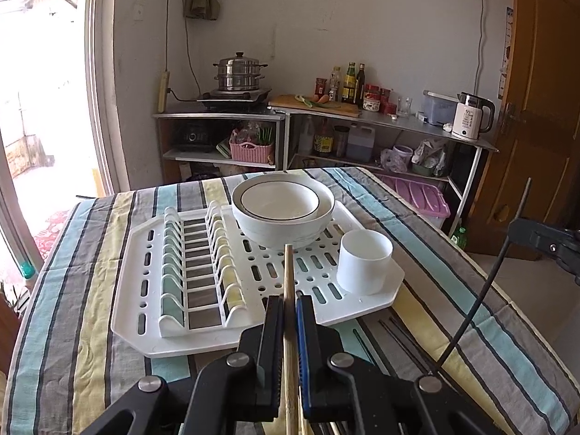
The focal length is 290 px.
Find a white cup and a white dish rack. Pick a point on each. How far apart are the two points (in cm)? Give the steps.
White cup: pixel (364, 261), depth ~ 33.0 cm
White dish rack: pixel (147, 322), depth ~ 29.8 cm
Gap across the image ~ 27.0 cm
Depth gap = 33.0 - 29.8 = 3.2 cm
Total distance = sqrt(gap across the image**2 + depth gap**2) = sqrt(27.0**2 + 3.2**2) = 27.2 cm
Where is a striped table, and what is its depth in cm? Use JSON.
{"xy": [72, 322], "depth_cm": 28.4}
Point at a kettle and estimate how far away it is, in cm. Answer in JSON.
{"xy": [470, 121], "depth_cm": 112.0}
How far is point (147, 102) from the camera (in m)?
1.26
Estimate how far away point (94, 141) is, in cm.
112.8
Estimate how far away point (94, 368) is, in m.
0.24
